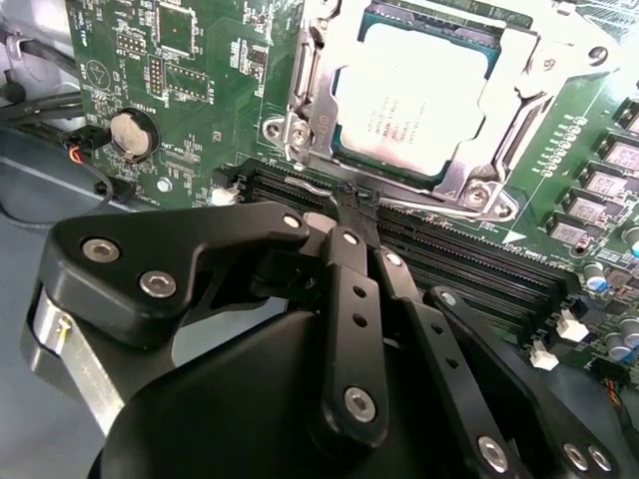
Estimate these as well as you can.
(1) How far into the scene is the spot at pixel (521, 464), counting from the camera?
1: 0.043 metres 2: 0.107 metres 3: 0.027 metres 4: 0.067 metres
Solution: 4: 0.067 metres
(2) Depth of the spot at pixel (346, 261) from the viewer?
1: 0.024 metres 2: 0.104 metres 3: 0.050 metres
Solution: 2: 0.104 metres
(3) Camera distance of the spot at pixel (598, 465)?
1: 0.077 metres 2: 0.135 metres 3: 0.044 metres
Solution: 1: 0.077 metres
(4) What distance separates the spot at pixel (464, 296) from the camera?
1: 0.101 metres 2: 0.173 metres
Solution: 2: 0.173 metres
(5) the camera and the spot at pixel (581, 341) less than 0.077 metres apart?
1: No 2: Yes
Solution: 1: No
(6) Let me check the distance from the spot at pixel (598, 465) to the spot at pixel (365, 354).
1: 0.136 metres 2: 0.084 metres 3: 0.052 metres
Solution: 3: 0.052 metres
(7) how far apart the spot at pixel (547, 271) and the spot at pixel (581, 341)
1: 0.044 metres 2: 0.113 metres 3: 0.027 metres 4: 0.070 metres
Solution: 1: 0.044 metres
